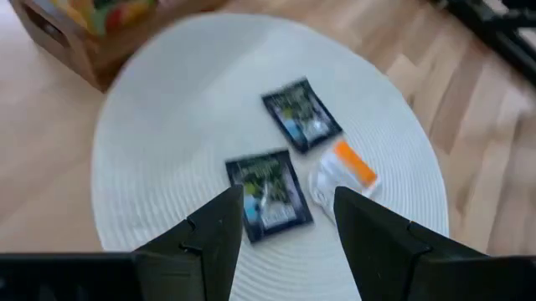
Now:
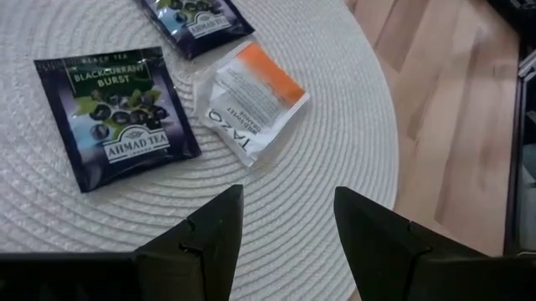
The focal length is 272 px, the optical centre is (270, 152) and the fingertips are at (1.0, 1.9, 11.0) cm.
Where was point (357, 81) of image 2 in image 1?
[415, 166]
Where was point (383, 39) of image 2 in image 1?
[436, 128]
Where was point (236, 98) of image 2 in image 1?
[333, 182]
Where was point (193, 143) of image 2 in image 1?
[308, 214]
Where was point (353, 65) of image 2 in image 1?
[412, 153]
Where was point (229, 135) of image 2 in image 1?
[329, 208]
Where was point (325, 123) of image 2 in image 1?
[392, 201]
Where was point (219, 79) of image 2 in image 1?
[322, 168]
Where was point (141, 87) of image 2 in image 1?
[278, 176]
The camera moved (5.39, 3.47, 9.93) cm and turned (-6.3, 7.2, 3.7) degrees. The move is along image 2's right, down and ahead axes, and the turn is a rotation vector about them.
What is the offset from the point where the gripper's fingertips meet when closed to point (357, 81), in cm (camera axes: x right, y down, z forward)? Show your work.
In image 1: (415, 166)
Lens distortion: small
With the camera's turn undone = (415, 166) rotated by (6.3, -7.2, -3.7) degrees = (374, 128)
Parallax in y = 128 - 81 = 47 px
Pixels from centre = 128 - 152 = -24 px
Depth = (focal length * move down - pixels from centre * move ahead) / parallax = (272 * 3.47 - (-24) * 9.93) / 47 = (943.84 - (-238.32)) / 47 = 1182.16 / 47 = 25.2 cm
Right of the camera = (x - centre x) * depth / focal length = (357 - 270) * 25.2 / 272 = 8.1 cm
Down from the camera = (y - centre y) * depth / focal length = (81 - 152) * 25.2 / 272 = -6.6 cm
From the fingertips = (right, down, depth) - fingertips = (8.1, -6.6, 25.2) - (1.0, 1.9, 11.0) = (7.1, -8.5, 14.2) cm
If I closed now, would that point be between the fingertips? no
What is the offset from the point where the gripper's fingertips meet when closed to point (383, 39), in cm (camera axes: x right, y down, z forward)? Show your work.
In image 1: (436, 128)
Lens distortion: small
With the camera's turn undone = (436, 128) rotated by (6.3, -7.2, -3.7) degrees = (392, 91)
Parallax in y = 91 - 39 = 52 px
Pixels from centre = 91 - 152 = -61 px
Depth = (focal length * move down - pixels from centre * move ahead) / parallax = (272 * 3.47 - (-61) * 9.93) / 52 = (943.84 - (-605.73)) / 52 = 1549.57 / 52 = 29.8 cm
Right of the camera ≈ 12.6 cm
Down from the camera ≈ -12.5 cm
From the fingertips = (right, down, depth) - fingertips = (12.6, -12.5, 29.8) - (1.0, 1.9, 11.0) = (11.6, -14.4, 18.8) cm
If I closed now, would that point be between the fingertips? no
